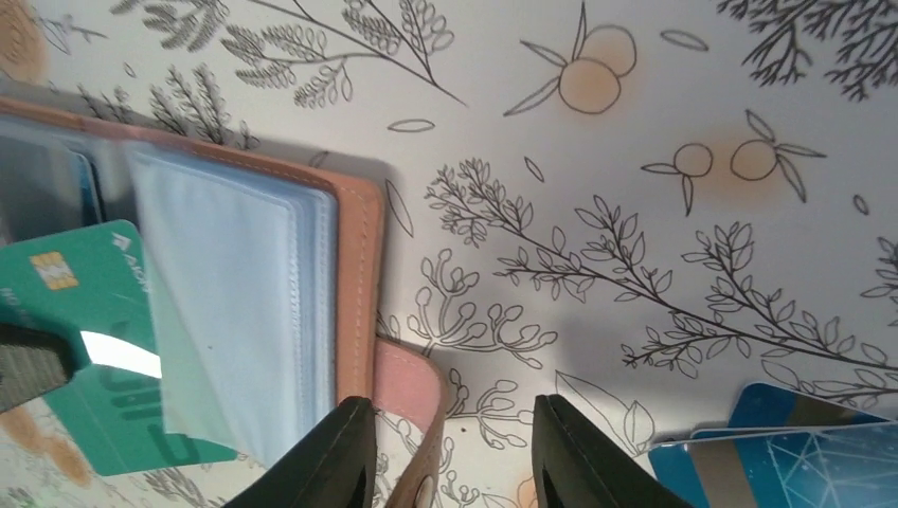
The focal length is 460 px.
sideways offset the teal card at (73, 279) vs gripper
Best guess: 4.4 inches left.

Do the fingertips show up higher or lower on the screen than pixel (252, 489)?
In the image, the fingertips appear higher than pixel (252, 489).

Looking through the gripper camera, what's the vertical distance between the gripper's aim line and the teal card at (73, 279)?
0.4 inches up.

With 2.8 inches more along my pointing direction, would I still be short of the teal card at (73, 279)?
No

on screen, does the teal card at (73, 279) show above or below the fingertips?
In the image, the teal card at (73, 279) is above the fingertips.

